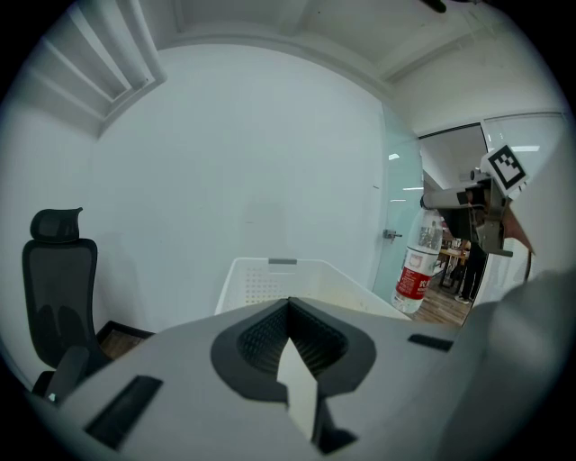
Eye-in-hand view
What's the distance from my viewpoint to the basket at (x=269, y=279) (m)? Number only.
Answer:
0.355
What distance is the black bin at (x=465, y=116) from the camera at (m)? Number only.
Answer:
Black bin not visible.
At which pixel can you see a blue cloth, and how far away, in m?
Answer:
Not in the image.
